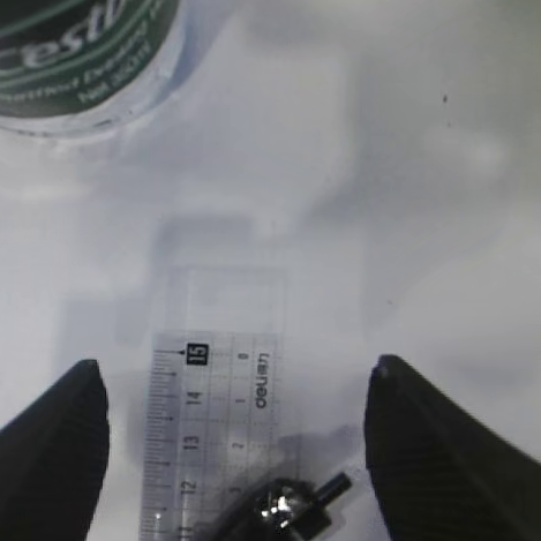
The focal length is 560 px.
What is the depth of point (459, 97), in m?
0.146
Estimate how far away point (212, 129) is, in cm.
14.4
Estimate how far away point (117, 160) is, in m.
0.143
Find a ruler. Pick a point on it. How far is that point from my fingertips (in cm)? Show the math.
Where the fingertips would meet: at (234, 373), depth ≈ 12.1 cm
Ruler: at (212, 444), depth ≈ 14.1 cm
Ahead = object depth - fingertip depth = 14.1 - 12.1 = 2.0 cm
Right of the fingertips ≈ -0.6 cm
Down from the fingertips ≈ 2.2 cm
Distance = √(ahead² + right² + down²) = √(2.0² + (-0.6)² + 2.2²) = 3.0 cm
